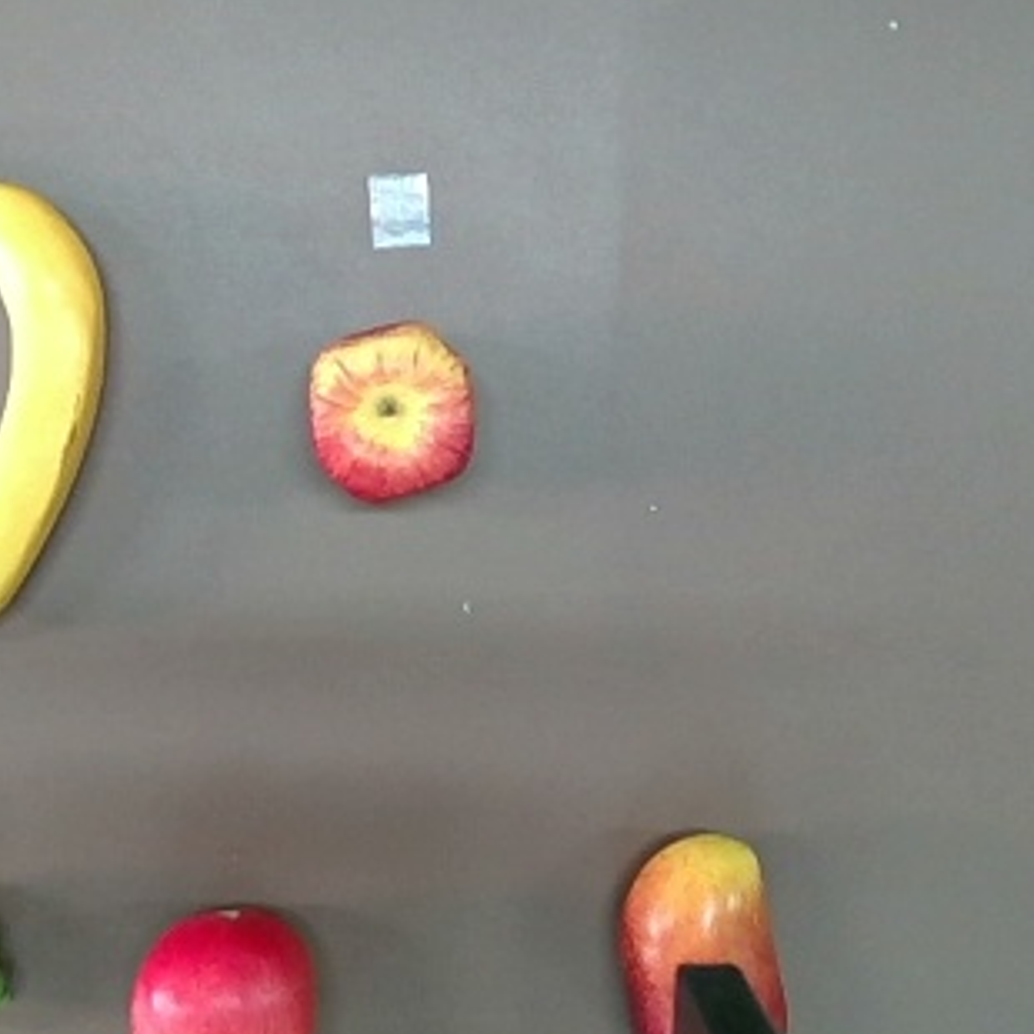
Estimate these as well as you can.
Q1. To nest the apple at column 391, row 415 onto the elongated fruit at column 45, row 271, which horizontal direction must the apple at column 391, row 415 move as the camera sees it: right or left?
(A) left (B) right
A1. A

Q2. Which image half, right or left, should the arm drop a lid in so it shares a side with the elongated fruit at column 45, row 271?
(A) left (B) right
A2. A

